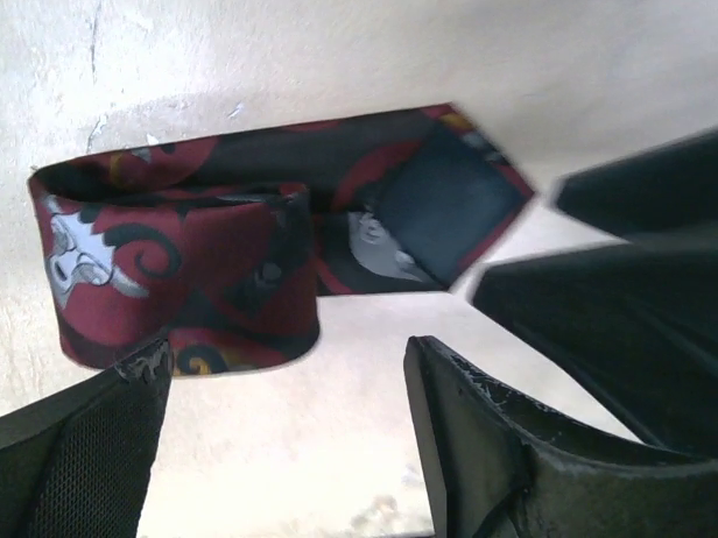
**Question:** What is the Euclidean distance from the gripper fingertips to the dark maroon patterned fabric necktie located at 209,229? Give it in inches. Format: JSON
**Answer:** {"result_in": 1.7}

